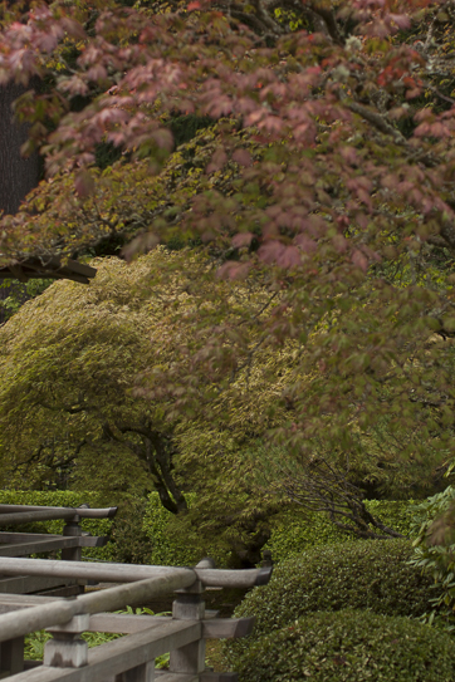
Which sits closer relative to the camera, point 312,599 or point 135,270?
point 312,599

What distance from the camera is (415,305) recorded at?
5243mm

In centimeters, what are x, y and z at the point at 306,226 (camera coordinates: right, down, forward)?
(30, -44, 394)

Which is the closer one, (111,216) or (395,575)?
(111,216)

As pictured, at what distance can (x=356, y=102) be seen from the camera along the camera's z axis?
543 cm

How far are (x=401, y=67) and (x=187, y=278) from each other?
1.89 m

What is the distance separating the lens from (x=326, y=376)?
5.83m

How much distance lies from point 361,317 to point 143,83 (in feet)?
5.59

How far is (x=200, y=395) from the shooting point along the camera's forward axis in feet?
20.9

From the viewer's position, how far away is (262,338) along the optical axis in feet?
20.9

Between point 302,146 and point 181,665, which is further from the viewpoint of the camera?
point 181,665

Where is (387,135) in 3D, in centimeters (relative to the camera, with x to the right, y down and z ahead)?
(86, -111, 553)

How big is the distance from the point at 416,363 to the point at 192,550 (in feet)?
23.1

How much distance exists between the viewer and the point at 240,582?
6270mm

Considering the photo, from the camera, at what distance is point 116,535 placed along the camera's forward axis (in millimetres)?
14124

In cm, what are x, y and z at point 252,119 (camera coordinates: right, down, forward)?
(9, -85, 398)

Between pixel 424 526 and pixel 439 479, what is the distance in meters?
3.92

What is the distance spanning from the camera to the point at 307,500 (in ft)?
29.8

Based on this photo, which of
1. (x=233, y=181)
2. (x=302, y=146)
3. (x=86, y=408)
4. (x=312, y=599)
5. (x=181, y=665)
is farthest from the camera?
(x=86, y=408)

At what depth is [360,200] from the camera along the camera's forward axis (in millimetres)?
4934

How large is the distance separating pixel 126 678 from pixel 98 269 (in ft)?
26.3

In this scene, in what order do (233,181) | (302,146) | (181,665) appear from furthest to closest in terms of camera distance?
(181,665)
(233,181)
(302,146)

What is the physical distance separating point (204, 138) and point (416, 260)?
166cm
